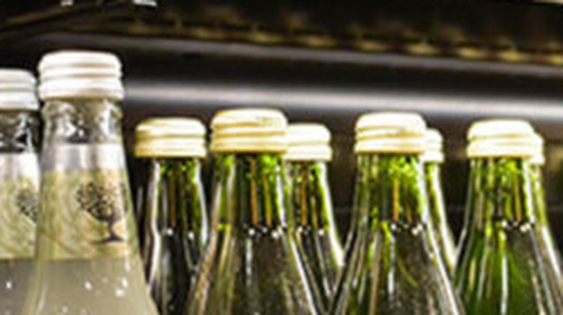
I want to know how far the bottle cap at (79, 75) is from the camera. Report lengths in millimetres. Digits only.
781

